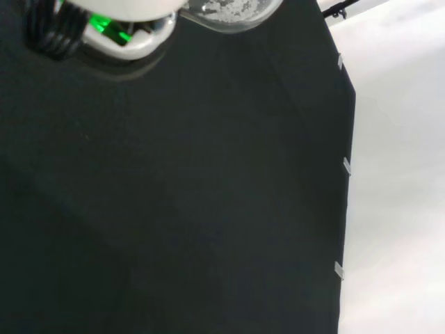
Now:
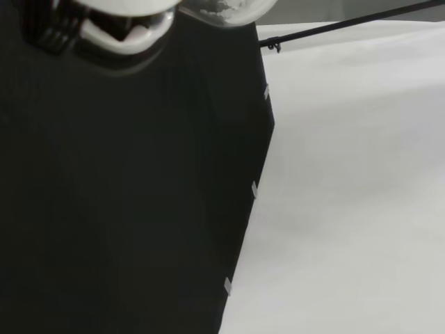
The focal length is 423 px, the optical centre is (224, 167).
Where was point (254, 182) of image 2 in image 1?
[345, 158]
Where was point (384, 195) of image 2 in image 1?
out of view
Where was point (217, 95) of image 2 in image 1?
[287, 76]
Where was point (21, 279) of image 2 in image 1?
[133, 290]
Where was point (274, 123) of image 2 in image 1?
[354, 92]
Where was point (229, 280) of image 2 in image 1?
[340, 265]
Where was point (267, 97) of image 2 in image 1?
[341, 66]
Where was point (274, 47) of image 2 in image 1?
[340, 14]
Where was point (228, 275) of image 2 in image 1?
[337, 259]
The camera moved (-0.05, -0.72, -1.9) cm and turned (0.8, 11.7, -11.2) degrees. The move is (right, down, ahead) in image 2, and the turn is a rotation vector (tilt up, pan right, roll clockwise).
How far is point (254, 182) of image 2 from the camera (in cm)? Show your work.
Match in image 1: (345, 158)
Lens distortion: small
Corrected for the turn = (345, 158) rotated by (-0.8, -11.7, 11.2) degrees = (255, 179)
Parallax in y = 179 - 182 = -3 px, too small to triangulate
Depth by eye ≈ 100.1 cm
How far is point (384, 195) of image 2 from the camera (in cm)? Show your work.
Match in image 1: out of view, so can't triangulate
Depth by eye ≈ 93.0 cm
